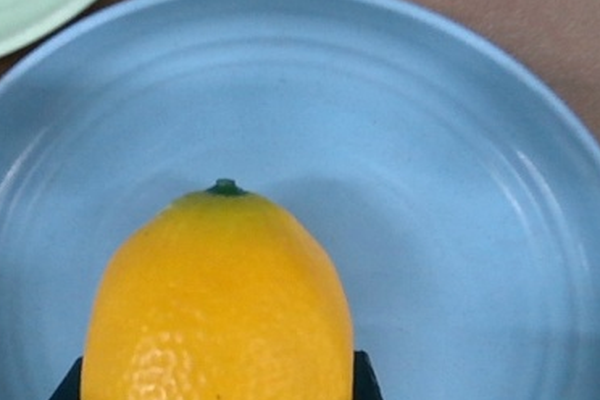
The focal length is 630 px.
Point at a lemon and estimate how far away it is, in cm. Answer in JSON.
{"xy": [216, 360], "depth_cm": 11.4}
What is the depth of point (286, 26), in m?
0.147
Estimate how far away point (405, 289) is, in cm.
16.6
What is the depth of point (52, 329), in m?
0.176
